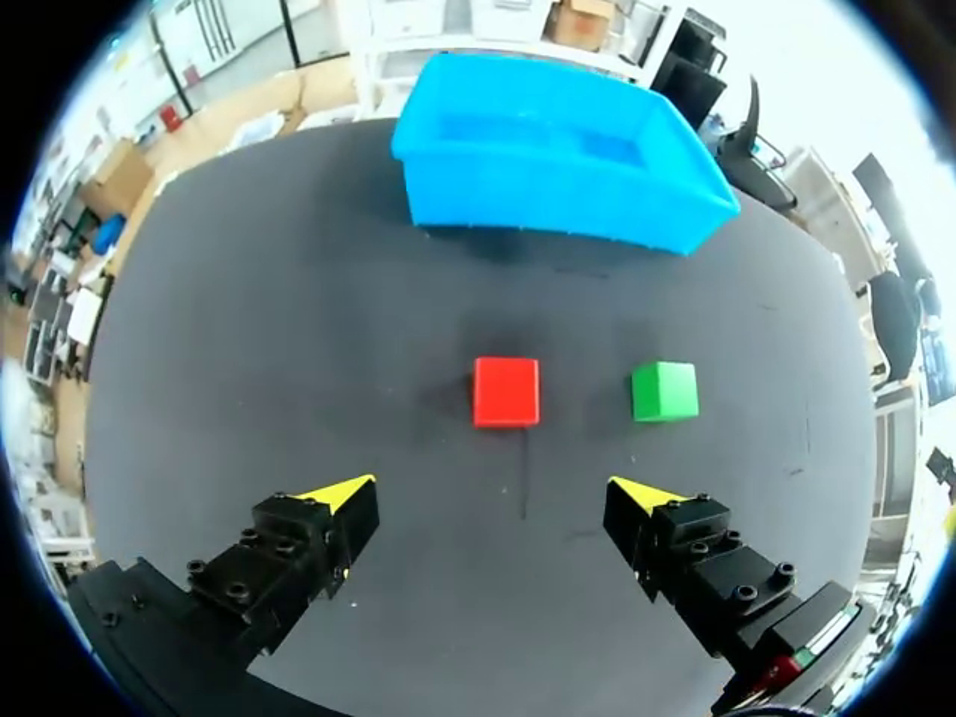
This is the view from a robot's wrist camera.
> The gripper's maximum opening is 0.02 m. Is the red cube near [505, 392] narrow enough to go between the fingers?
No.
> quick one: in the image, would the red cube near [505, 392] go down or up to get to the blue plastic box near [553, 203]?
Up.
